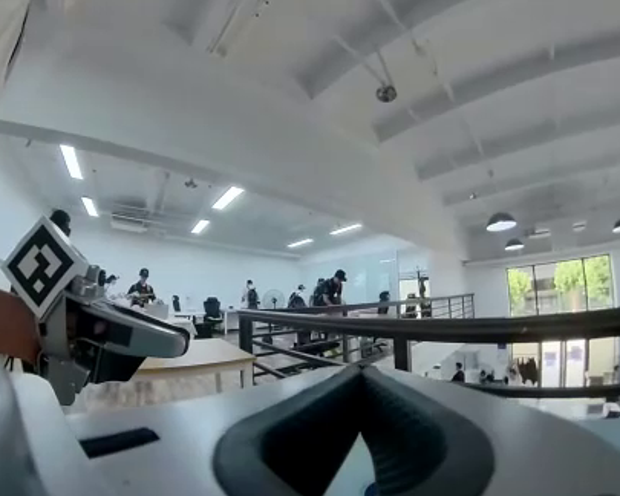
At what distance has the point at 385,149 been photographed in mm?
3675

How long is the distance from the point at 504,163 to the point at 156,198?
7.366 m

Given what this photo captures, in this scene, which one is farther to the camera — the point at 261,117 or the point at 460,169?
the point at 460,169

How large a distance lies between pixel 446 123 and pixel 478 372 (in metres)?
6.775

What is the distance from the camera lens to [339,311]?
2.588m

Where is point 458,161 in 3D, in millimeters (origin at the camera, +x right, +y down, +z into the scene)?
(2715, -1676, 3625)

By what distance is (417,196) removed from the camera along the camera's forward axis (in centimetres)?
422.7

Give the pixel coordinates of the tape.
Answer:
[369, 493]

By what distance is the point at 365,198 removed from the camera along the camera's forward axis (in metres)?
3.183

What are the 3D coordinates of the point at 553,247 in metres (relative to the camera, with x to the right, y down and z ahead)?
(5.730, -0.064, 3.660)

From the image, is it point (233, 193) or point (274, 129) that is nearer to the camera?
point (274, 129)

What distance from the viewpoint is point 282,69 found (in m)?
2.298

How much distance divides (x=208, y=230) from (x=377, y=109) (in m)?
4.716

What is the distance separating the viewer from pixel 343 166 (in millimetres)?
3005

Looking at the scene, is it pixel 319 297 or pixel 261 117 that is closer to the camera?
pixel 261 117

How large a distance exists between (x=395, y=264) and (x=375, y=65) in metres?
3.782

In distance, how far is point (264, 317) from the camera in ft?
5.113

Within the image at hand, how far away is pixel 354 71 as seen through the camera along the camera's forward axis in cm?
235.1
